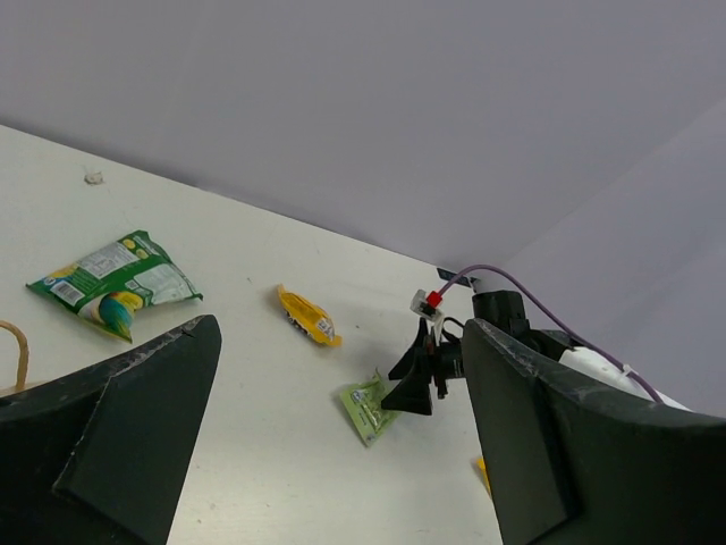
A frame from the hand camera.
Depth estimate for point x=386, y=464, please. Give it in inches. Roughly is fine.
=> 26 inches
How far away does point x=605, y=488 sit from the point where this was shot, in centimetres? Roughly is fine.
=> 6 centimetres
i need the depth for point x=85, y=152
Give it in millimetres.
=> 662 millimetres
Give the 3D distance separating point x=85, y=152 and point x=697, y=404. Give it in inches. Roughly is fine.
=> 41 inches
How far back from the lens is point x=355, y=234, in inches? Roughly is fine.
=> 37 inches
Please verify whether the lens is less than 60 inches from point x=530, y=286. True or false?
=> True
